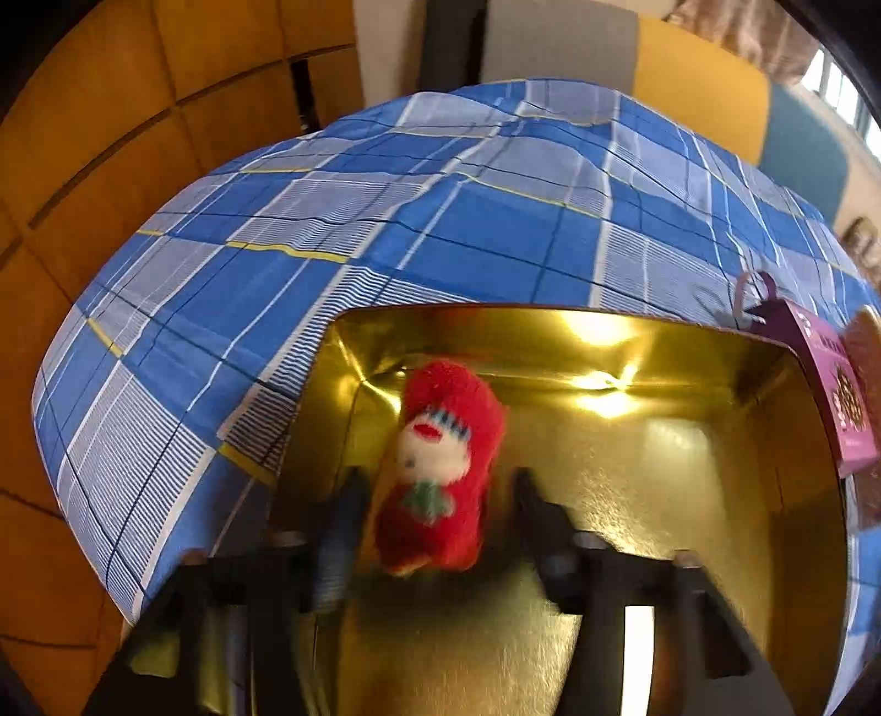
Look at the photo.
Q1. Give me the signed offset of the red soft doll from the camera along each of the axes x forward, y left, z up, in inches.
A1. [3.5, 0.1, -1.5]

